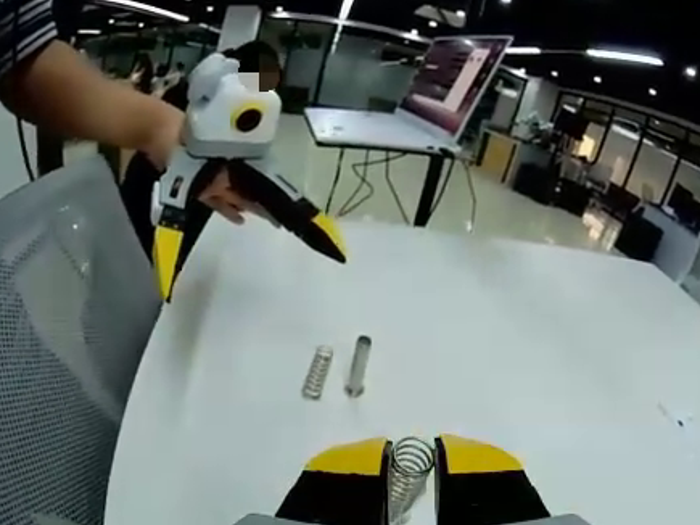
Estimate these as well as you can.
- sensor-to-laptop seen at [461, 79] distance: 22.8 in
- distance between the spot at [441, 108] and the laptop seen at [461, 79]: 2.9 in
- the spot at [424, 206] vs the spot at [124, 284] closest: the spot at [124, 284]
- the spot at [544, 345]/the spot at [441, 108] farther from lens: the spot at [441, 108]
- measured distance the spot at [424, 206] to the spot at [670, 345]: 26.1 in
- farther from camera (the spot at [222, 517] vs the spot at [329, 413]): the spot at [329, 413]
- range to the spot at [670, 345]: 15.6 in
